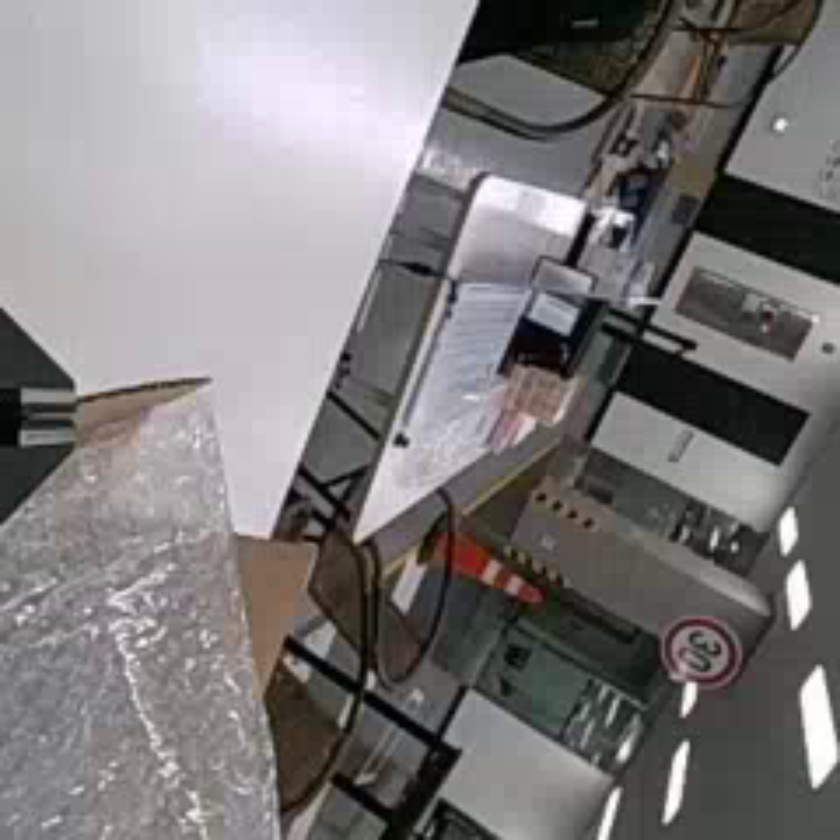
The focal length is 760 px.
the round red-rimmed sign real width: 0.43 metres
camera range to the round red-rimmed sign: 4.54 metres
